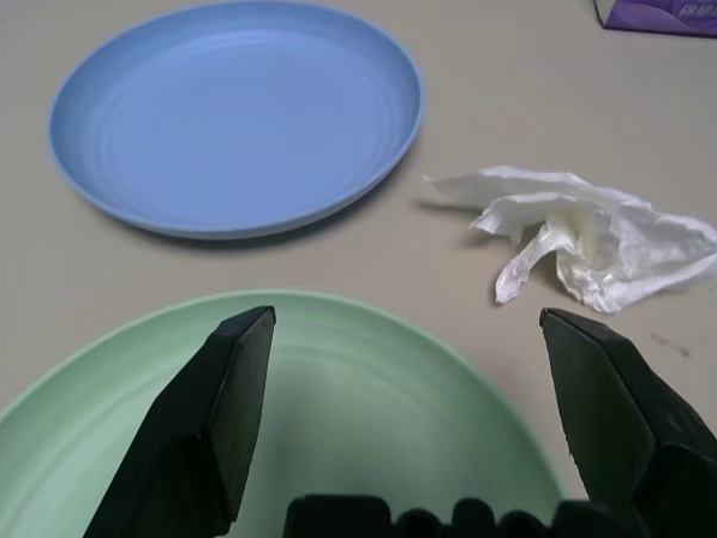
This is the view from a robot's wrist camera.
depth of the blue plate at (238, 119)
Options: 265 mm | 122 mm
265 mm
What is the depth value of the crumpled tissue at (603, 240)?
Options: 310 mm | 108 mm | 64 mm | 183 mm
183 mm
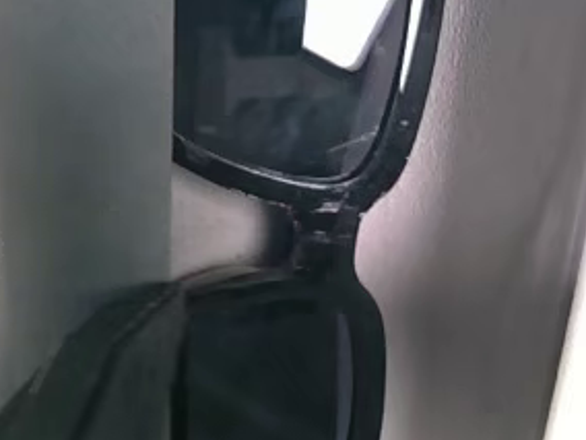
depth of the sunglasses at (296, 124)
Options: 586 mm | 141 mm | 365 mm | 227 mm
141 mm
What is the depth value of point (48, 87)?
Options: 227 mm | 114 mm | 452 mm | 901 mm
114 mm
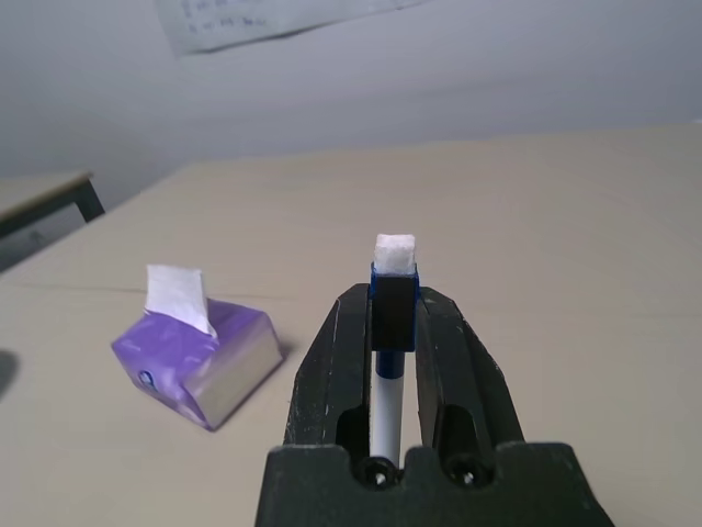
depth of point (450, 333)
Options: 16 mm | 29 mm | 96 mm | 53 mm
96 mm
What is the depth value of the purple tissue box at (196, 361)?
Options: 179 mm | 355 mm | 46 mm | 90 mm
355 mm
